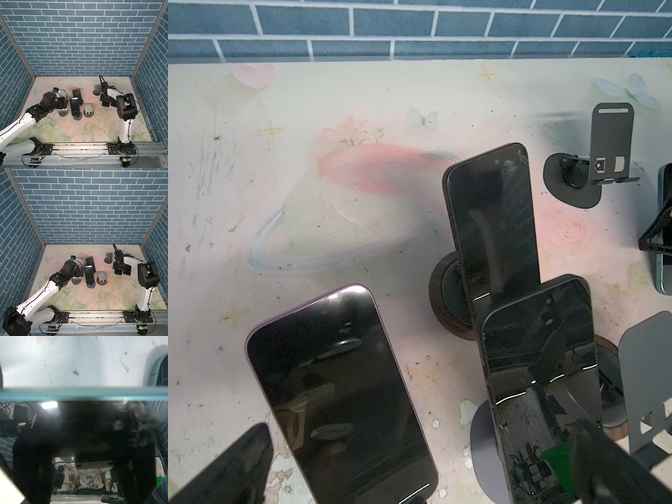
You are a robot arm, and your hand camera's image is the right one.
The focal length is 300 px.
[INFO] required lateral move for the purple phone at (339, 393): Left.
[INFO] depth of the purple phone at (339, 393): 7 inches.
